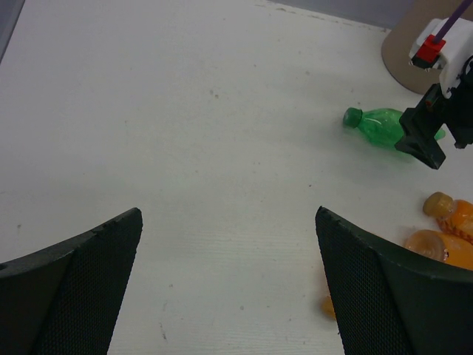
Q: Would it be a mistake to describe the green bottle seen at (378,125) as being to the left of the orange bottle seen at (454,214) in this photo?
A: No
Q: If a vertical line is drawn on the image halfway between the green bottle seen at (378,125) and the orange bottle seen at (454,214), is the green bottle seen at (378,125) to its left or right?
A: Left
